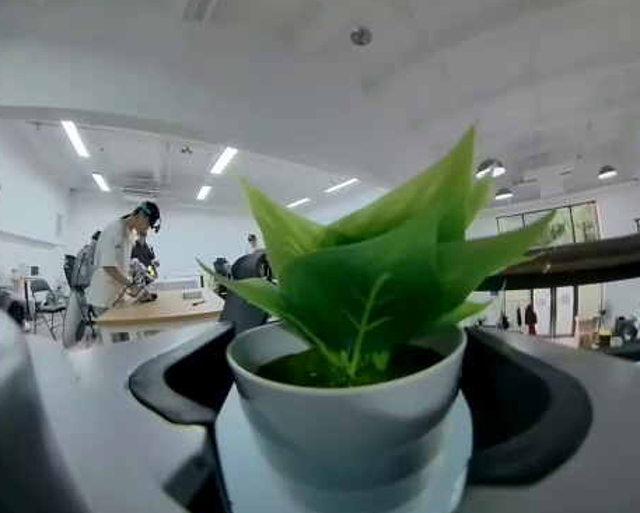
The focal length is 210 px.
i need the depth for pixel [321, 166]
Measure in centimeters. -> 246.6 centimeters
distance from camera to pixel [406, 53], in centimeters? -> 189.6 centimeters
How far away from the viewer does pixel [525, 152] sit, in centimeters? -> 317.5 centimeters
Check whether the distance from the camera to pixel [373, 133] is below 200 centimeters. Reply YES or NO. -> NO
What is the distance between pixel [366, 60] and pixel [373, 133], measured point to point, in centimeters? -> 110.1 centimeters
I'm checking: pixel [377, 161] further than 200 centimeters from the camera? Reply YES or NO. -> YES
